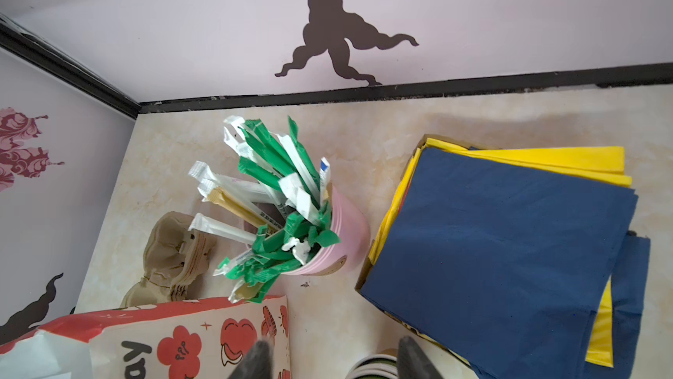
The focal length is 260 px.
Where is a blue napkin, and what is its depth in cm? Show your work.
Location: (492, 270)
Edge pixels: (467, 359), (521, 167)
Apparent size = √((521 - 467)² + (359 - 167)²) = 199 px
Physical size ≈ 19.8 cm
Distance from the camera = focal length · physical size / apparent size = 260 · 19.8 / 199 = 25.9 cm
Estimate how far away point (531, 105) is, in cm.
35.0
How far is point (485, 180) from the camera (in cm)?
30.4
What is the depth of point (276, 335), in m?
0.35
